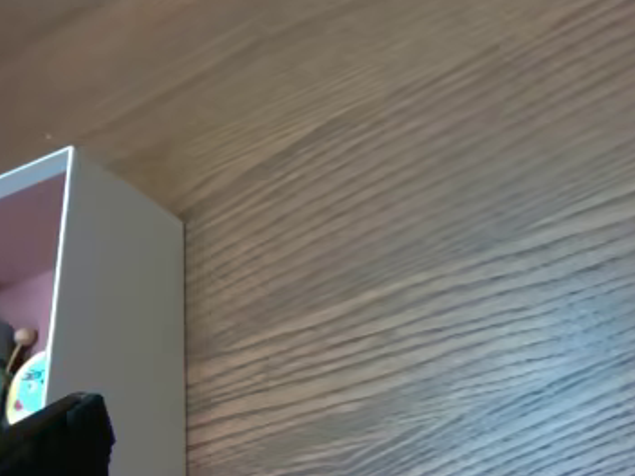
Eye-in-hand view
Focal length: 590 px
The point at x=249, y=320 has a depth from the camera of 331 millimeters.
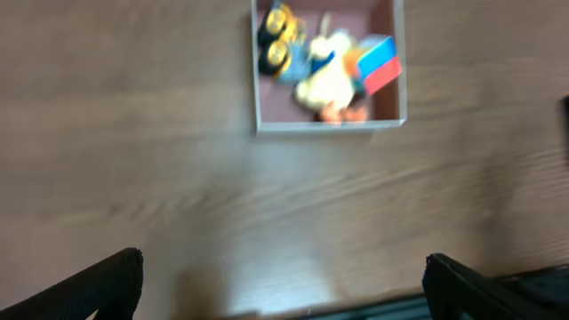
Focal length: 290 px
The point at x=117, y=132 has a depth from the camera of 413 millimeters.
